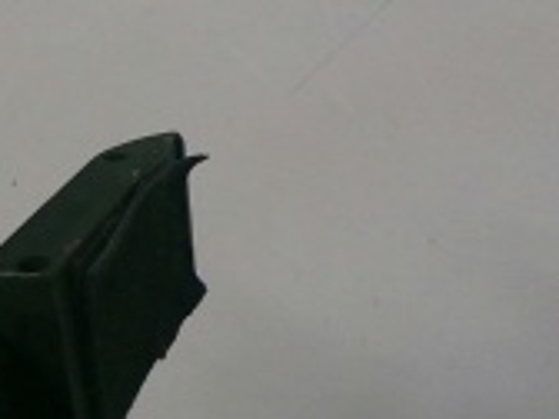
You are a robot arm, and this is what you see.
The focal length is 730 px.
1. Determine the distance from the spot at x=480, y=31 to the spot at x=191, y=367. Report lengths in centimeters.
About 15.6 centimeters
2. For the spot at x=540, y=1 and the spot at x=191, y=367, how much farther from the camera is the first in centimeters?
About 8.1 centimeters
3. What's the distance to the spot at x=211, y=144 from the camera position in centimeters?
About 23.8 centimeters
4. I'd like the distance from the camera to the spot at x=154, y=151. Report lengths in centimeters.
About 9.4 centimeters
5. From the spot at x=154, y=151, how far is the spot at x=540, y=1 in centimeters?
About 21.2 centimeters
6. What depth would a depth sensor at the camera report for the spot at x=514, y=108 in centimeters?
About 21.8 centimeters
7. From this vantage point, how far off is the spot at x=480, y=31 in centimeters?
About 25.2 centimeters
